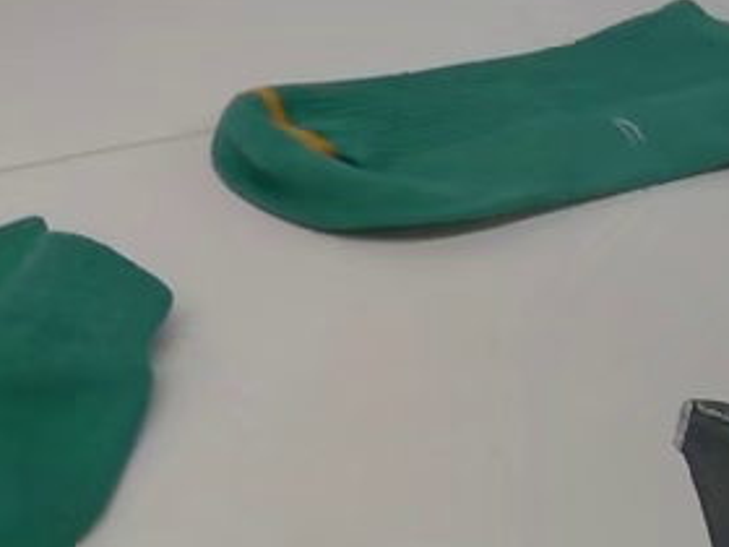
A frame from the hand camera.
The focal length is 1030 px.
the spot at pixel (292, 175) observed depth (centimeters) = 24.6
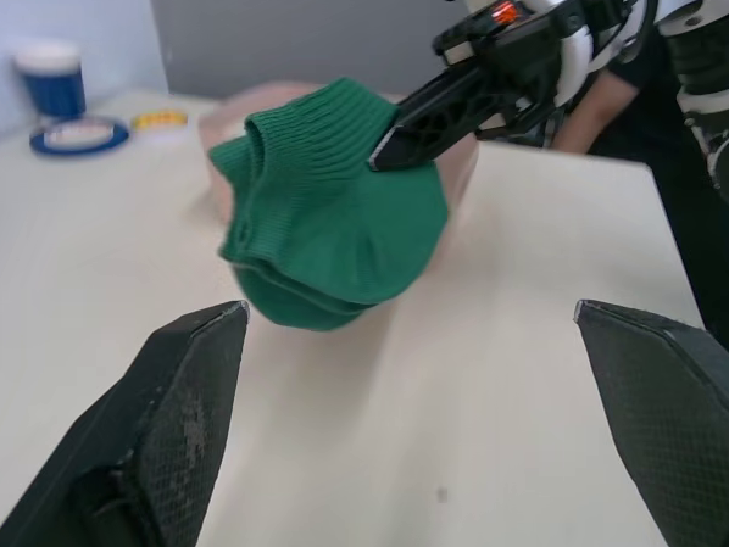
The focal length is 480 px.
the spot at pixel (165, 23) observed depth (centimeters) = 81.2
